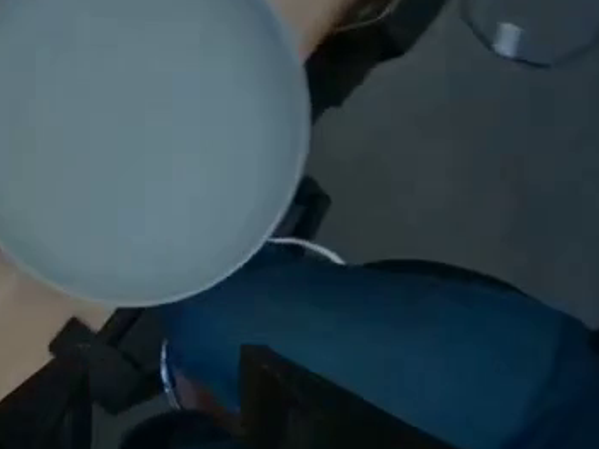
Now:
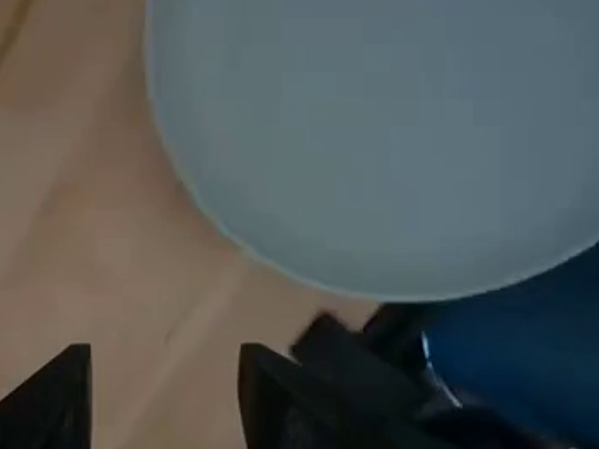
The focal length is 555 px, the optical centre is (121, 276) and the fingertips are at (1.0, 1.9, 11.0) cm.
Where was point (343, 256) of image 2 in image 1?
[90, 275]
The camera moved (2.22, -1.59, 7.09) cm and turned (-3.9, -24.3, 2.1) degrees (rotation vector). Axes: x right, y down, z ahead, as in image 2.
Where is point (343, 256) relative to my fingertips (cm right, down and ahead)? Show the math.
In image 1: (90, 275)
Lens distortion: small
Corrected for the turn = (90, 275) rotated by (3.9, 24.3, -2.1) degrees = (335, 232)
Shift in y = 232 − 256 = -24 px
Pixels from centre = 232 − 276 = -44 px
Depth = (focal length × move down − pixels from centre × move ahead) / shift = (555 × (-1.59) − (-44) × 7.09) / (-24) = (-882.45 − (-311.96)) / (-24) = -570.49 / (-24) = 23.8 cm
Right of the camera = (x − centre x) × depth / focal length = (343 − 121) × 23.8 / 555 = 9.5 cm
Down from the camera = (y − centre y) × depth / focal length = (256 − 276) × 23.8 / 555 = -0.9 cm
From the fingertips = (right, down, depth) − fingertips = (9.5, -0.9, 23.8) − (1.0, 1.9, 11.0) = (8.5, -2.8, 12.8) cm
Between the fingers? no
